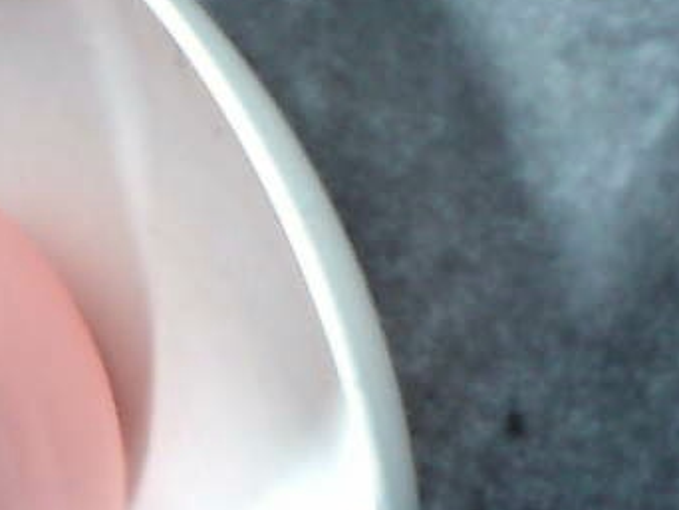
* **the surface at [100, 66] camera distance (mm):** 145
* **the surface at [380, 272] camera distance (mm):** 128
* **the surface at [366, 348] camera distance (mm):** 125
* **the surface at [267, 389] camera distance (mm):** 136
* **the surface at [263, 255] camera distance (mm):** 133
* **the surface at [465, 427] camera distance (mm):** 123
